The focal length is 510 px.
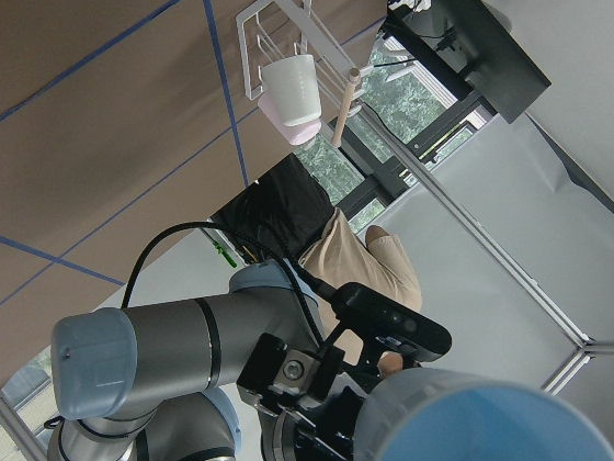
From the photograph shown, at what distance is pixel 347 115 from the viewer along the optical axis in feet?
2.58

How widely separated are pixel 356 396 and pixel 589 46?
8.062 ft

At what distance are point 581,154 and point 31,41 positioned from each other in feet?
9.41

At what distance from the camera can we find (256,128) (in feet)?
3.51

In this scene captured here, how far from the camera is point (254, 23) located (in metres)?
0.73

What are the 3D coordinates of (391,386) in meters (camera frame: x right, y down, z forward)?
(0.050, 0.092, 0.298)

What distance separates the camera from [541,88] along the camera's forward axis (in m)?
0.92

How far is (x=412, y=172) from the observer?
139.0 centimetres

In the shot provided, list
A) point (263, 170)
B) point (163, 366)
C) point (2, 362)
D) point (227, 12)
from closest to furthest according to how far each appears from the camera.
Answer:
point (163, 366) < point (227, 12) < point (2, 362) < point (263, 170)

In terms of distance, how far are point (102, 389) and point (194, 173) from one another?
699 mm

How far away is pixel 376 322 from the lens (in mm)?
358

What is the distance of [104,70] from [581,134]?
8.756ft

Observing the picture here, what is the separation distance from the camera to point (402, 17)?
1.37m

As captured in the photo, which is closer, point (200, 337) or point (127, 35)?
point (200, 337)

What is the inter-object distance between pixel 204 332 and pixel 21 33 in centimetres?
32.2

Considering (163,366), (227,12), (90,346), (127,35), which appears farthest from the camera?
(227,12)

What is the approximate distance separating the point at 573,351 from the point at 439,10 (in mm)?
920

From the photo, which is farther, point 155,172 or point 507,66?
point 507,66

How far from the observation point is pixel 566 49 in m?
2.33

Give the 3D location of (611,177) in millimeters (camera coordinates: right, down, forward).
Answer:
(1639, -287, 2684)

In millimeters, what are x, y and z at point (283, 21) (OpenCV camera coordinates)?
(-36, -324, 787)

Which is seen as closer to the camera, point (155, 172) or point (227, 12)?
point (227, 12)

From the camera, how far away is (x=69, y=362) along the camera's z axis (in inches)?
14.21
